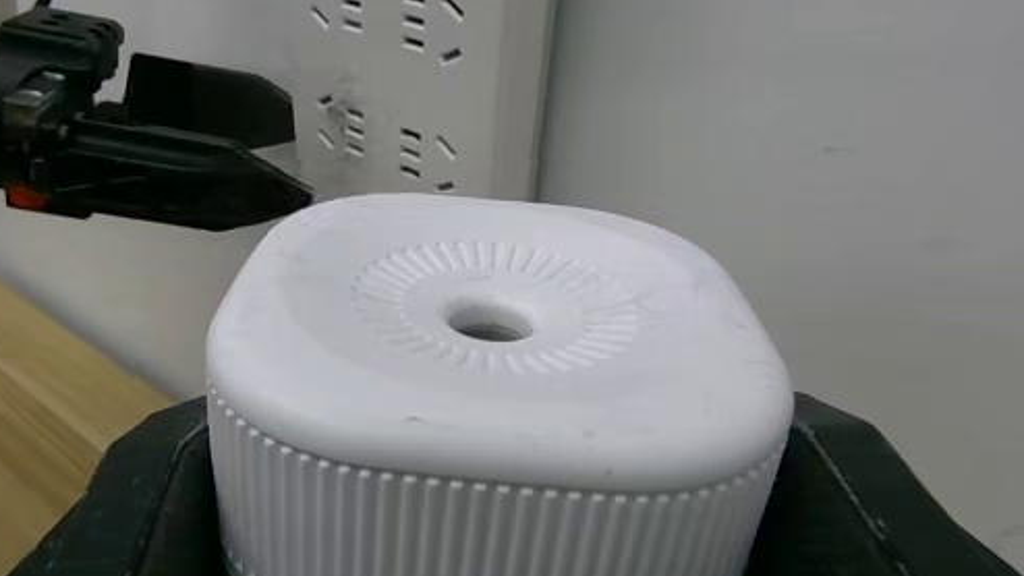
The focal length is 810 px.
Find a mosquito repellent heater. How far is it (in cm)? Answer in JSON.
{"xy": [494, 452], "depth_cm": 6.4}
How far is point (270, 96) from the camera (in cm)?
31.6
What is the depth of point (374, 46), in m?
0.248
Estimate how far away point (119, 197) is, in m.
0.251
